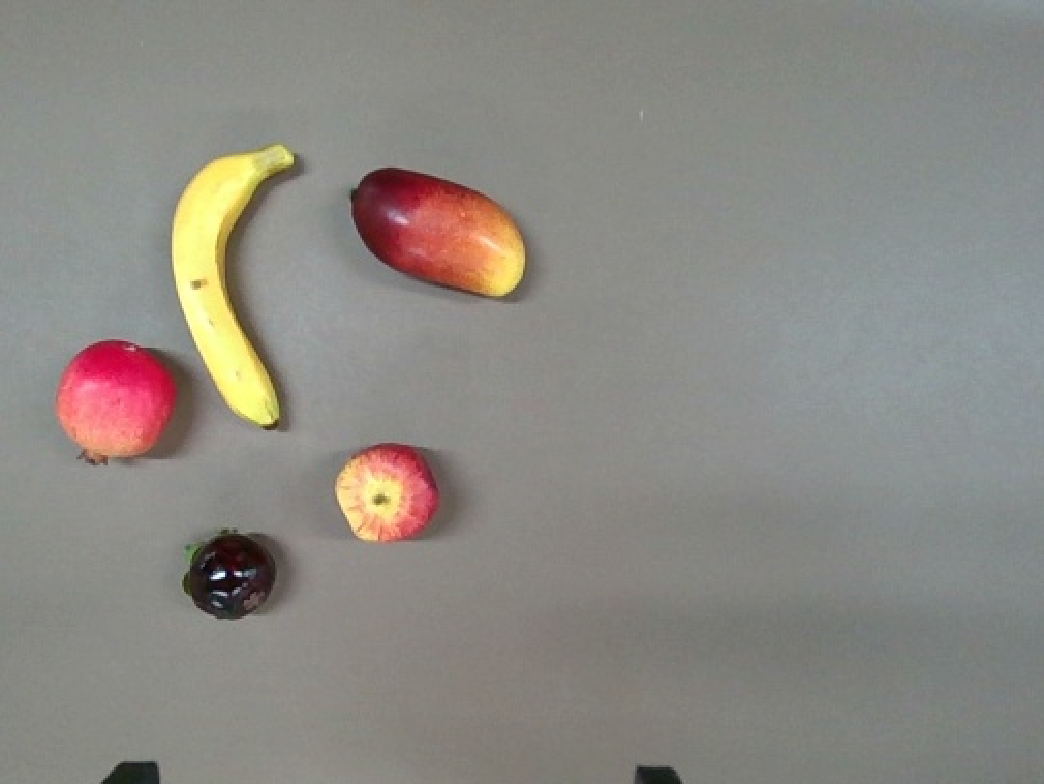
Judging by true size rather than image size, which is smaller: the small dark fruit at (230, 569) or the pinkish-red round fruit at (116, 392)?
The small dark fruit.

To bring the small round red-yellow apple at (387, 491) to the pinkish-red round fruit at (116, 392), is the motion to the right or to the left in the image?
Left.

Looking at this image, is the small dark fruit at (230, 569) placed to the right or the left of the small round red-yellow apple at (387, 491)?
Left.

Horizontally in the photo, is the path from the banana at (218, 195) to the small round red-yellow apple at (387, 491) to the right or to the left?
Right.

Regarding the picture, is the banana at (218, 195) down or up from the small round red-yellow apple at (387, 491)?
Up.

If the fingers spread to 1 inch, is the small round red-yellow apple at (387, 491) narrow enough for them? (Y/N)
N.

